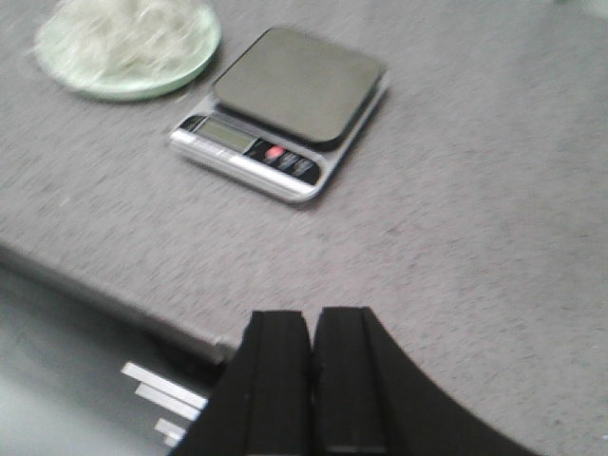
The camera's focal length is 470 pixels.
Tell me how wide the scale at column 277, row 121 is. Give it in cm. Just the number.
14.2
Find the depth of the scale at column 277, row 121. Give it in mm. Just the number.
421
